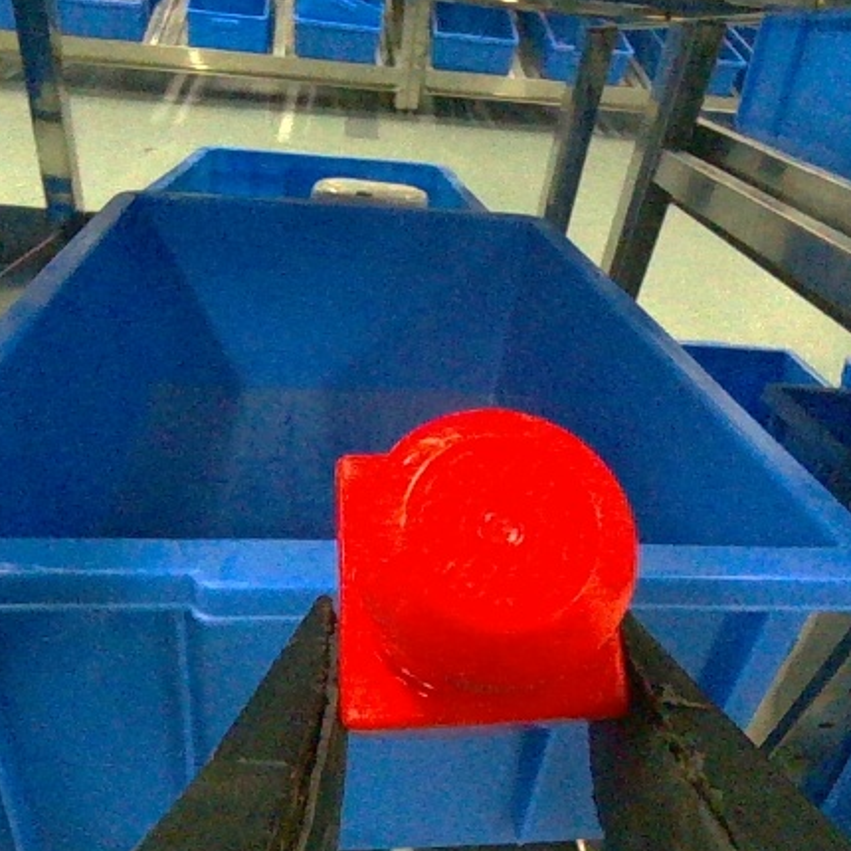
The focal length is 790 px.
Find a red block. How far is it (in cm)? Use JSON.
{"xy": [481, 570], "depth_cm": 7.2}
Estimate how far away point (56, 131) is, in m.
0.970
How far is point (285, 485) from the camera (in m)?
0.598
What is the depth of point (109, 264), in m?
0.522
